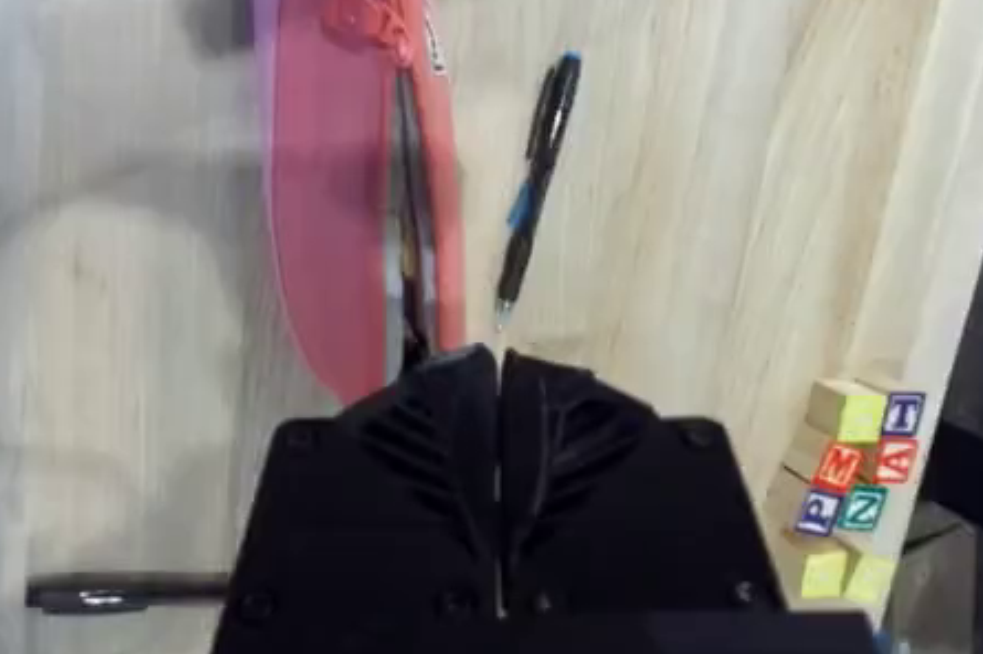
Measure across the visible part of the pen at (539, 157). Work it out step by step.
True span ≈ 13.9 cm
Edge pixels: (495, 317), (569, 53)
Span in the image = sqrt((569 - 495)^2 + (317 - 53)^2) = 274 px
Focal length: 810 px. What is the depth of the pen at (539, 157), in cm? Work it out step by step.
Distance from the camera = focal length * true span / span in the image = 810 * 13.9 / 274 = 41.1 cm
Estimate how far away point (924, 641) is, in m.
1.578
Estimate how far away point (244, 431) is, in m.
0.408
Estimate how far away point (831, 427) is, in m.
0.487
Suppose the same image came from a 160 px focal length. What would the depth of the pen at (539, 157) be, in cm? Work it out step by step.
Distance from the camera = focal length * true span / span in the image = 160 * 13.9 / 274 = 8.1 cm
